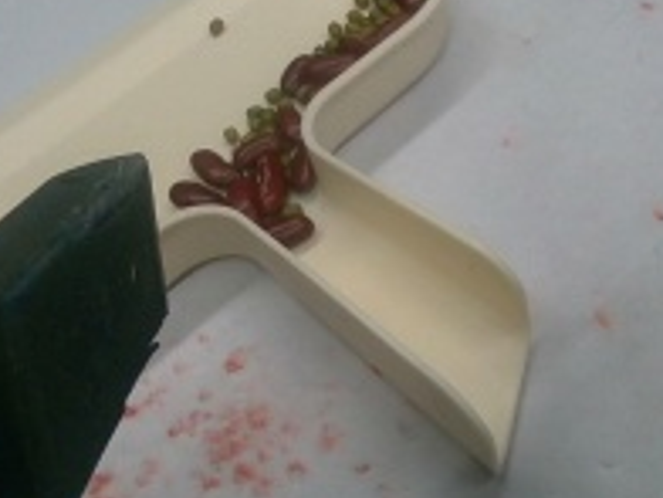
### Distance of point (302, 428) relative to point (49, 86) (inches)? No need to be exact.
6 in.

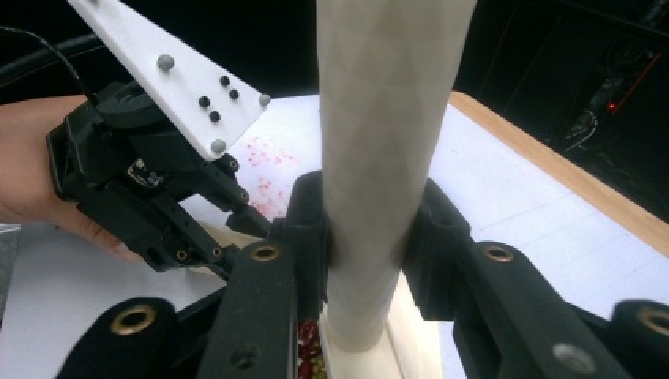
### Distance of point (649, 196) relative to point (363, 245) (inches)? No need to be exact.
76 in.

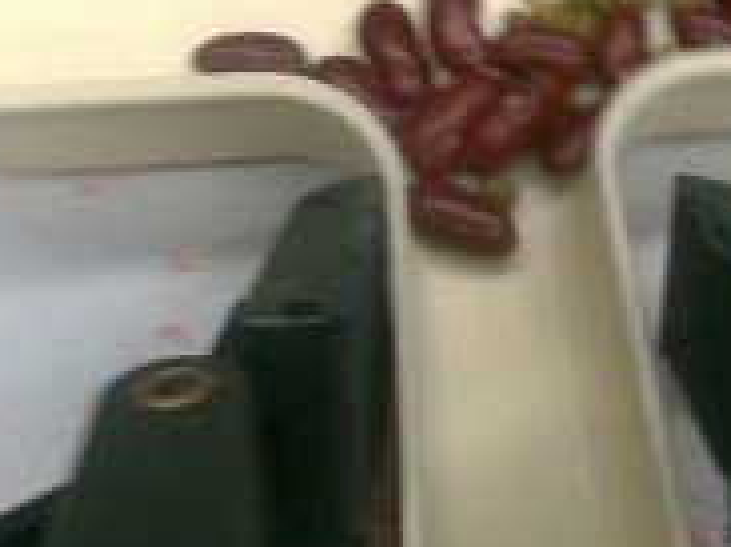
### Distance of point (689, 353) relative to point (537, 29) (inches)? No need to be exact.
2 in.

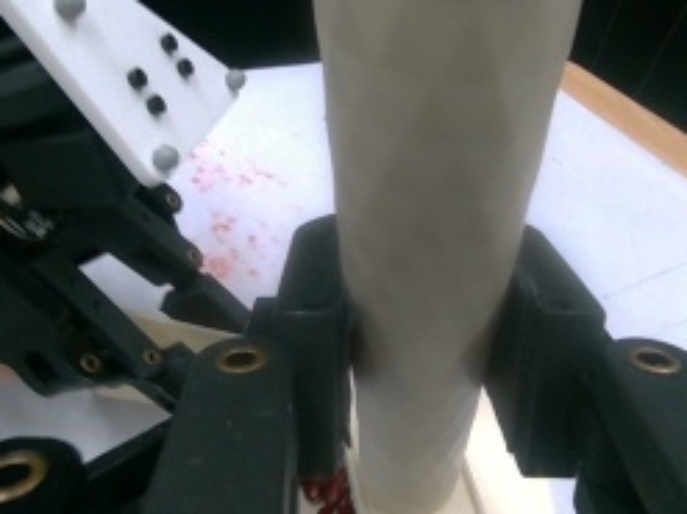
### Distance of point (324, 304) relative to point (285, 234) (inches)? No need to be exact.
9 in.

